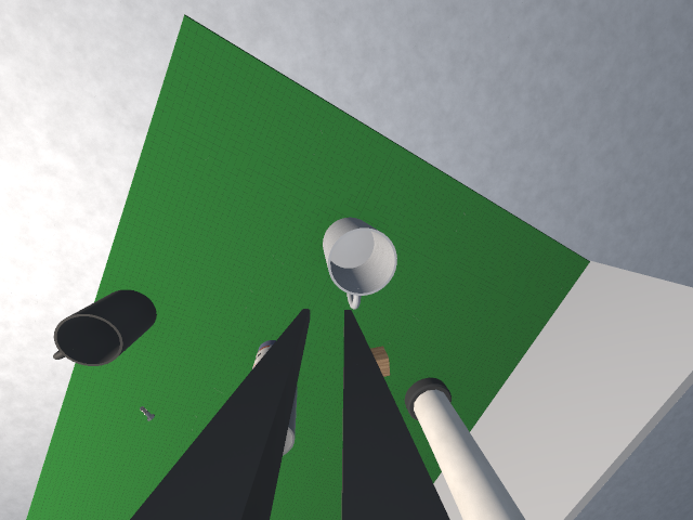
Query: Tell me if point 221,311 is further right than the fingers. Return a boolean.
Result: false
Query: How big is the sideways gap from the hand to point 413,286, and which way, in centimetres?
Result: right: 12.7 centimetres
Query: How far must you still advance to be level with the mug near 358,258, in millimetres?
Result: 251 millimetres
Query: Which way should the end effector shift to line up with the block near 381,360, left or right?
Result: right
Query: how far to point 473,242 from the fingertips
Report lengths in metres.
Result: 0.367 metres
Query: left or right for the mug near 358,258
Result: right
